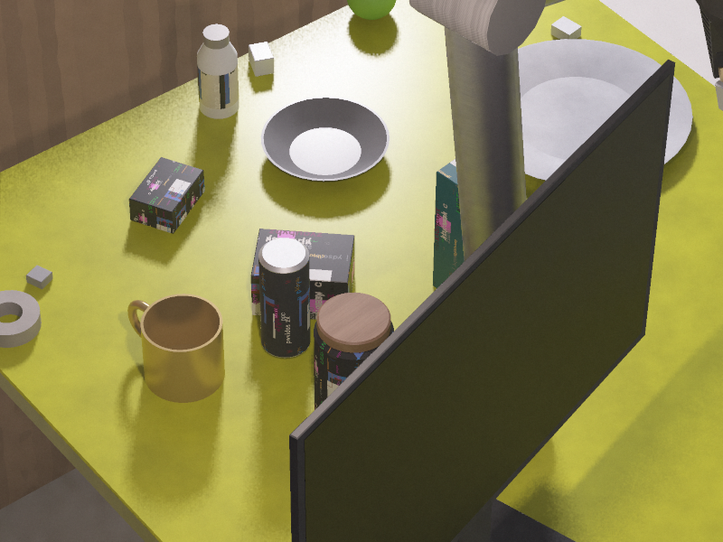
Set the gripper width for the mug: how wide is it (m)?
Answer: 0.08 m
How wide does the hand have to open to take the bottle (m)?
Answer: 0.04 m
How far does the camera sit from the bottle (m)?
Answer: 3.09 m
